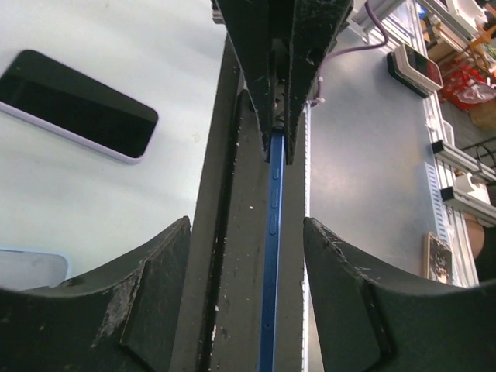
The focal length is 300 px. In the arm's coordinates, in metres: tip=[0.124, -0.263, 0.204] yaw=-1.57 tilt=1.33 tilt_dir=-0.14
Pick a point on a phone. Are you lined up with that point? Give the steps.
Phone: at (45, 93)
Spot straight below the gripper: (154, 273)
Gap right in the picture ≈ -0.131 m
Gap up in the picture ≈ 0.164 m
Picture right, in the arm's axes = (cos(yaw), sin(yaw)) = (cos(-1.57), sin(-1.57)) = (0.001, -1.000)
Picture up, in the arm's axes = (-sin(yaw), cos(yaw)) = (1.000, 0.001)
Move = gap right * picture right + gap up * picture up = -0.131 * (0.001, -1.000) + 0.164 * (1.000, 0.001) = (0.164, 0.131) m
Goal = tip + move = (0.124, -0.263) + (0.164, 0.131) = (0.288, -0.132) m
Length of the move = sqrt(0.164^2 + 0.131^2) = 0.210 m
Lined up (within 0.02 m)? 0.210 >= 0.02, so no
